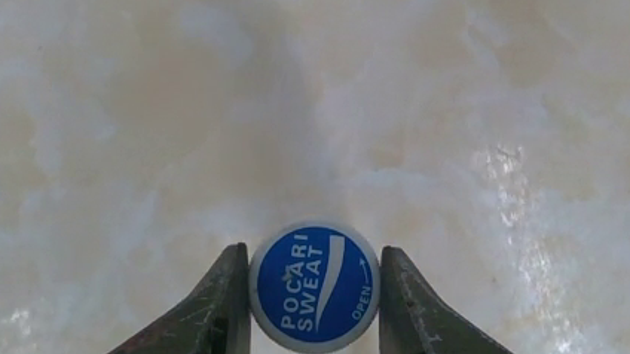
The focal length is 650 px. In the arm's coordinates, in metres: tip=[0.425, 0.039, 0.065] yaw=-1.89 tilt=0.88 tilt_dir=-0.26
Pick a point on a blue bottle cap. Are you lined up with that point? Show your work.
Blue bottle cap: at (312, 269)
Where the gripper would land if it went straight down: (320, 258)
Offset right in the image ≈ 0.001 m
Offset up in the image ≈ 0.001 m
Image right, in the arm's axes = (cos(yaw), sin(yaw)) = (cos(-1.89), sin(-1.89)) = (-0.314, -0.949)
Image up, in the arm's axes = (-sin(yaw), cos(yaw)) = (0.949, -0.314)
Move = offset right × image right + offset up × image up = 0.001 × (-0.314, -0.949) + 0.001 × (0.949, -0.314) = (0.001, -0.001) m
Goal = tip + move = (0.425, 0.039) + (0.001, -0.001) = (0.426, 0.038) m
Distance to move = √(0.001² + (-0.001)²) = 0.001 m
Lined up (within 0.02 m)? 0.001 < 0.02, so yes
